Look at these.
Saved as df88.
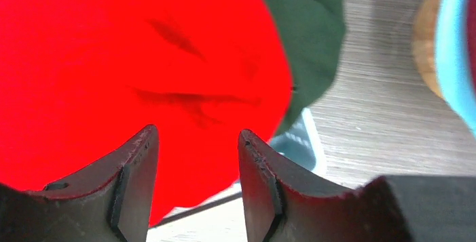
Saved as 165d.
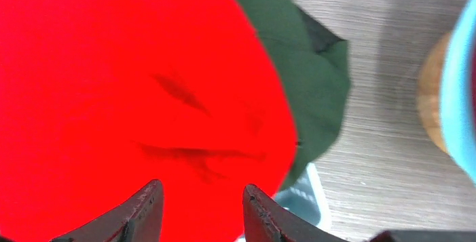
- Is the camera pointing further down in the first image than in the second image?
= yes
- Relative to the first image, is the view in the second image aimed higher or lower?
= higher
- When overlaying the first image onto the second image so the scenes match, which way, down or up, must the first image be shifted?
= down
